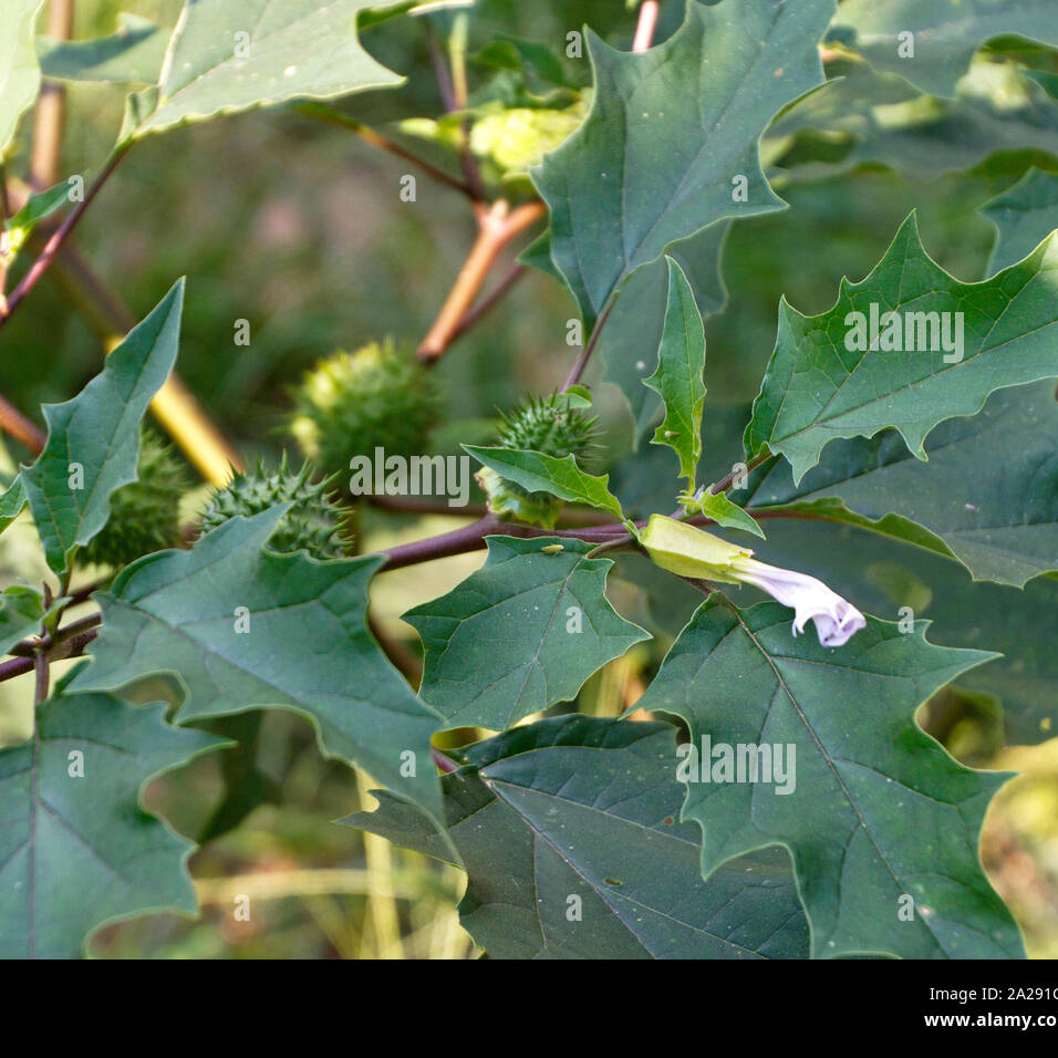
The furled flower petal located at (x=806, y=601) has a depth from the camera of 0.329 m.
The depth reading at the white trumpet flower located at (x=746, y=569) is 0.337 m.
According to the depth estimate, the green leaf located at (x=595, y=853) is 0.370 m from the camera.
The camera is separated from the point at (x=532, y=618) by 0.346 m.
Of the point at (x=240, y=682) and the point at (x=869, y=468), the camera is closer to the point at (x=240, y=682).
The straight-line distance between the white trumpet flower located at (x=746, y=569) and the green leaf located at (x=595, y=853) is 0.078 m.
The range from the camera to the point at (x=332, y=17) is 0.402 m.
